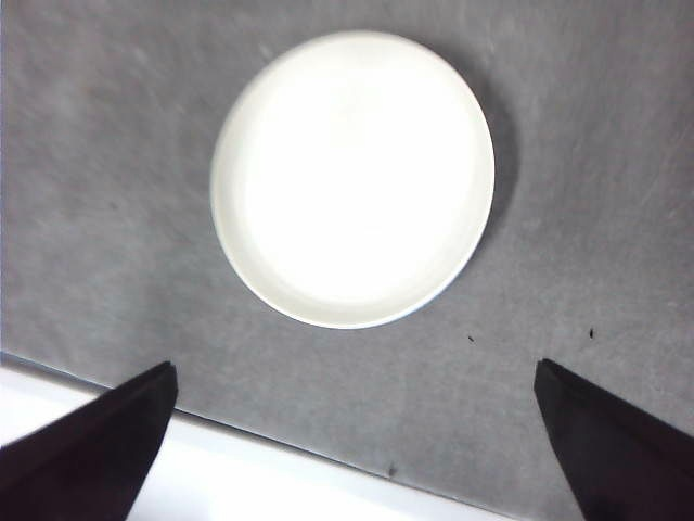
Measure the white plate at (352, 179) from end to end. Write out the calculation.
Actual size: about 21.0 cm
Edge pixels: (352, 32), (352, 328)
Size in the image = 328 - 32 = 296 px
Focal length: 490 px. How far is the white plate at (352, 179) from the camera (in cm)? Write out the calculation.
Depth = focal length * actual size / size in the image = 490 * 21.0 / 296 = 34.8 cm
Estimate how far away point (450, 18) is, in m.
0.353
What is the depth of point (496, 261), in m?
0.334
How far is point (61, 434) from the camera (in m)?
0.086
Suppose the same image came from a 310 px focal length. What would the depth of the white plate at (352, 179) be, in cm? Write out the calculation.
Depth = focal length * actual size / size in the image = 310 * 21.0 / 296 = 22.0 cm
